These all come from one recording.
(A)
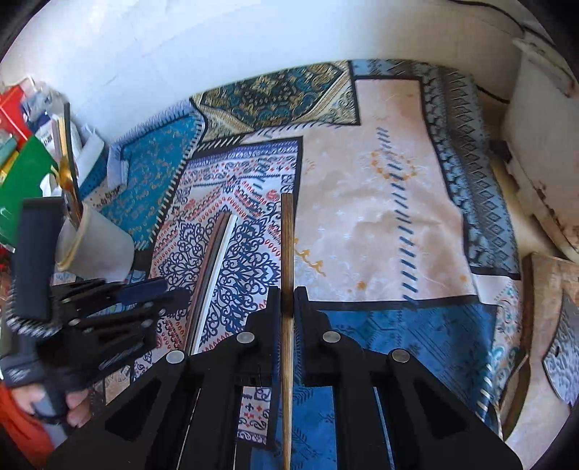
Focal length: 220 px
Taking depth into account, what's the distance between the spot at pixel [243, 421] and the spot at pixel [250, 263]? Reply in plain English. Straight line: 5.8 inches.
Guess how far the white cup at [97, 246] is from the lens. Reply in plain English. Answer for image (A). I'd estimate 7.5 inches.
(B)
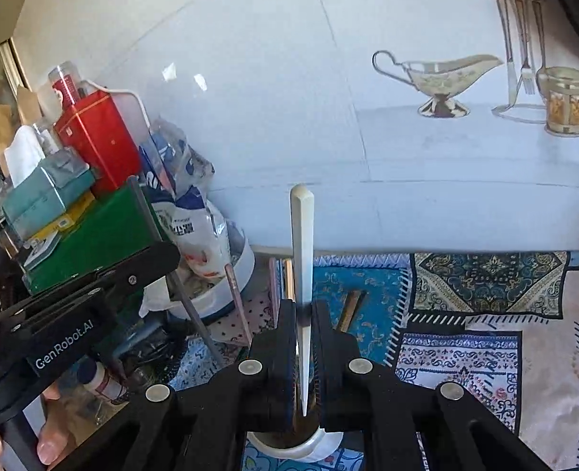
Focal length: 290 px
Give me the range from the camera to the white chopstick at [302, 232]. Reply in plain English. About 3.8 inches from the camera.
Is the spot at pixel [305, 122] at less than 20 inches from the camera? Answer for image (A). yes
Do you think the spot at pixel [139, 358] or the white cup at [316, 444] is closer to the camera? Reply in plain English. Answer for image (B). The white cup at [316, 444] is the nearer one.
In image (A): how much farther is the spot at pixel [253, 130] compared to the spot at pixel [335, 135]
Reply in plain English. That's about 1.8 inches.
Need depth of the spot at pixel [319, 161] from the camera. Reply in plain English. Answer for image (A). It's roughly 9.1 inches from the lens.
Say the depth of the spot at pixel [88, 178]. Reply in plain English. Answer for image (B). The camera is 17.7 inches from the spot at pixel [88, 178].
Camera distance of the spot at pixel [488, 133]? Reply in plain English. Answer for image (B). About 9.6 inches.
